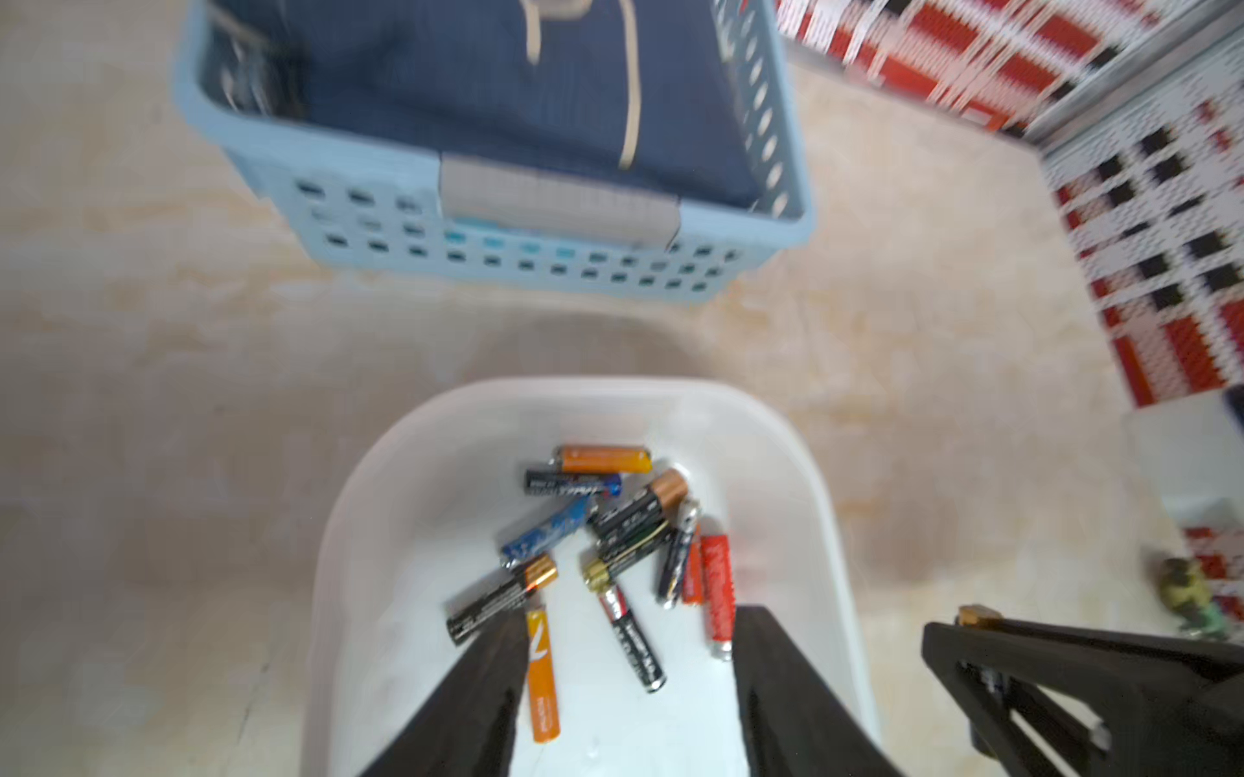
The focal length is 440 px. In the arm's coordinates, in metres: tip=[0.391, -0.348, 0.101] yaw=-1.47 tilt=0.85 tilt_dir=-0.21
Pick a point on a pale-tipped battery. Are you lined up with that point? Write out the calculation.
Pale-tipped battery: at (538, 540)
Where the gripper would land, going straight down: (549, 588)
Gap right in the picture ~ -0.007 m
Gap up in the picture ~ 0.018 m
Picture right, in the arm's axes = (cos(yaw), sin(yaw)) = (cos(-1.47), sin(-1.47)) = (0.101, -0.995)
Picture up, in the arm's axes = (-sin(yaw), cos(yaw)) = (0.995, 0.101)
Move = gap right * picture right + gap up * picture up = -0.007 * (0.101, -0.995) + 0.018 * (0.995, 0.101) = (0.017, 0.009) m
Goal = tip + move = (0.391, -0.348) + (0.017, 0.009) = (0.408, -0.339) m
Distance to move = sqrt(0.017**2 + 0.009**2) = 0.019 m
Lined up (within 0.02 m)? 0.019 < 0.02, so yes
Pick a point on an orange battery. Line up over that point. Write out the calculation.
Orange battery: at (546, 726)
Where the gripper would land, going straight down: (549, 588)
Gap right in the picture ~ 0.000 m
Gap up in the picture ~ -0.045 m
Picture right, in the arm's axes = (cos(yaw), sin(yaw)) = (cos(-1.47), sin(-1.47)) = (0.101, -0.995)
Picture up, in the arm's axes = (-sin(yaw), cos(yaw)) = (0.995, 0.101)
Move = gap right * picture right + gap up * picture up = 0.000 * (0.101, -0.995) + (-0.045) * (0.995, 0.101) = (-0.045, -0.005) m
Goal = tip + move = (0.391, -0.348) + (-0.045, -0.005) = (0.346, -0.353) m
Distance to move = sqrt((-0.045)**2 + (-0.005)**2) = 0.045 m
Lined up to begin with (within 0.02 m)? 0.045 >= 0.02, so no
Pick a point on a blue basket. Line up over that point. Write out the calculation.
Blue basket: at (369, 212)
Where the gripper would land, going straight down: (549, 588)
Gap right in the picture ~ -0.080 m
Gap up in the picture ~ 0.123 m
Picture right, in the arm's axes = (cos(yaw), sin(yaw)) = (cos(-1.47), sin(-1.47)) = (0.101, -0.995)
Picture up, in the arm's axes = (-sin(yaw), cos(yaw)) = (0.995, 0.101)
Move = gap right * picture right + gap up * picture up = -0.080 * (0.101, -0.995) + 0.123 * (0.995, 0.101) = (0.114, 0.092) m
Goal = tip + move = (0.391, -0.348) + (0.114, 0.092) = (0.505, -0.256) m
Distance to move = sqrt(0.114**2 + 0.092**2) = 0.146 m
Lined up to begin with (within 0.02 m)? 0.146 >= 0.02, so no
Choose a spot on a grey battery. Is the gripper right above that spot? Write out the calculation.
Grey battery: at (689, 511)
Where the gripper would land, going straight down: (549, 588)
Gap right in the picture ~ 0.060 m
Gap up in the picture ~ 0.030 m
Picture right, in the arm's axes = (cos(yaw), sin(yaw)) = (cos(-1.47), sin(-1.47)) = (0.101, -0.995)
Picture up, in the arm's axes = (-sin(yaw), cos(yaw)) = (0.995, 0.101)
Move = gap right * picture right + gap up * picture up = 0.060 * (0.101, -0.995) + 0.030 * (0.995, 0.101) = (0.036, -0.057) m
Goal = tip + move = (0.391, -0.348) + (0.036, -0.057) = (0.427, -0.405) m
Distance to move = sqrt(0.036**2 + (-0.057)**2) = 0.067 m
Lined up (within 0.02 m)? 0.067 >= 0.02, so no
